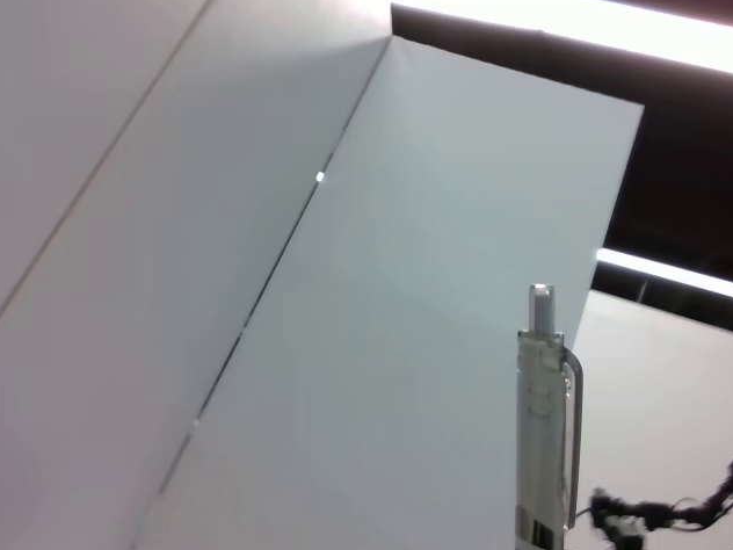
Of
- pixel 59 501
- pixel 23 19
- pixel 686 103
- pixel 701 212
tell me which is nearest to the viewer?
pixel 23 19

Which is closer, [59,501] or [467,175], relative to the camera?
[59,501]

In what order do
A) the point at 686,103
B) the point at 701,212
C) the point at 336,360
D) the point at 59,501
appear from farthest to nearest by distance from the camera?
the point at 701,212
the point at 686,103
the point at 336,360
the point at 59,501

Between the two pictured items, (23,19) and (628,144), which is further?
(628,144)

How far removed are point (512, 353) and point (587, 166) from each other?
310mm

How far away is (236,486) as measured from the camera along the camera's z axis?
2.717ft

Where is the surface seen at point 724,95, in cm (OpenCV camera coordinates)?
(134.6, -67.6, 270.2)

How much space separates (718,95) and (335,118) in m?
2.23

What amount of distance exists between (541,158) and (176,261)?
566 mm

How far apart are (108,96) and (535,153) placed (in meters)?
0.66

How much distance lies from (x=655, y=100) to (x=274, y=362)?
8.121 feet

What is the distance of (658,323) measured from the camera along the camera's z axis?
297.6 cm

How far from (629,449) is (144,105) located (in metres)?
2.59

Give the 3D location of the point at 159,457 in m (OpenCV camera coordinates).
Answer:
(-0.233, 0.206, 0.798)

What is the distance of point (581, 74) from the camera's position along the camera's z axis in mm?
2903

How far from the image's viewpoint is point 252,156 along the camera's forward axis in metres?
0.79

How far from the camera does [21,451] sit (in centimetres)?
55.7

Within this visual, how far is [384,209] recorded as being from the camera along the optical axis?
991mm

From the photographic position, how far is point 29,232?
1.606 feet

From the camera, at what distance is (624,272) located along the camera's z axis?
11.749 feet

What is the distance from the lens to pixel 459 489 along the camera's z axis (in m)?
0.82

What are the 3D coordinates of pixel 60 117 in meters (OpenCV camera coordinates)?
(-0.209, -0.108, 0.485)
